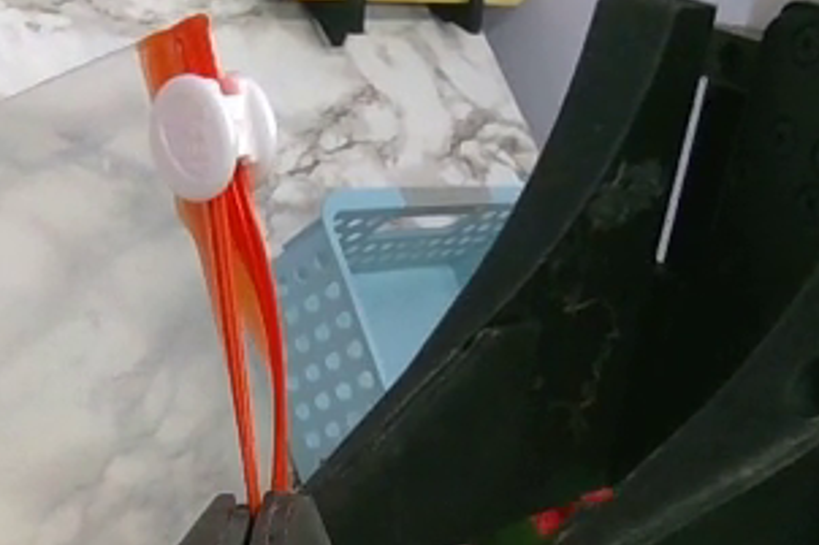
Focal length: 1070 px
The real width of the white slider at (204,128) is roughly 16 mm.
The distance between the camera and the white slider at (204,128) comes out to 130 mm.
